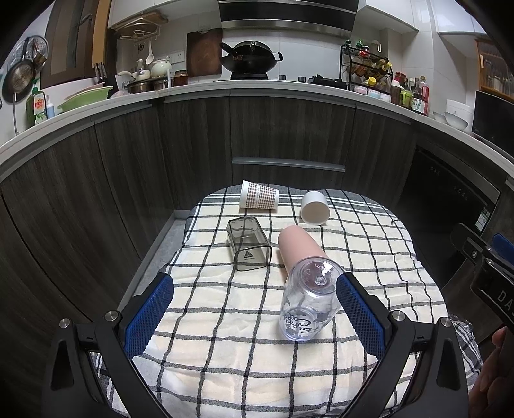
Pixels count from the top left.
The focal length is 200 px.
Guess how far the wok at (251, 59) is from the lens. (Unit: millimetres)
788

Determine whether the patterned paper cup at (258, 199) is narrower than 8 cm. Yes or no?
yes

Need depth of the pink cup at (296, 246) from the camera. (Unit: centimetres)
31.7

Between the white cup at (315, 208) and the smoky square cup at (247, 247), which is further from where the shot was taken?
white cup

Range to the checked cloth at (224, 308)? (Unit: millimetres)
284

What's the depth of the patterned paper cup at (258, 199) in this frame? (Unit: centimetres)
47.5

